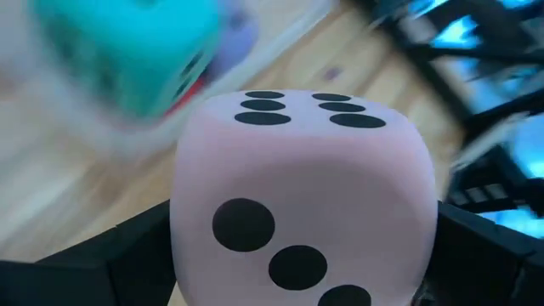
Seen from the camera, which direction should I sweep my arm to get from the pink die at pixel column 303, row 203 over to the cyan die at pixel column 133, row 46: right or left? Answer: left
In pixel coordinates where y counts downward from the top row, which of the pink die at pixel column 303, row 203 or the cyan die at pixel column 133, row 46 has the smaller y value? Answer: the cyan die
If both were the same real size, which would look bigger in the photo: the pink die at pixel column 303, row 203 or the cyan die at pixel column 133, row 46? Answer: the pink die
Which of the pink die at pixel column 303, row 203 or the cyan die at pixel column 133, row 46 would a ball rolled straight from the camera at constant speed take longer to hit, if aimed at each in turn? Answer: the cyan die
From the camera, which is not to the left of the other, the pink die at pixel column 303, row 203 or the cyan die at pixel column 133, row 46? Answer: the pink die
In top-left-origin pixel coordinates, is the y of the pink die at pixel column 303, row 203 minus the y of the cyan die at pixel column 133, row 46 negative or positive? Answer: positive
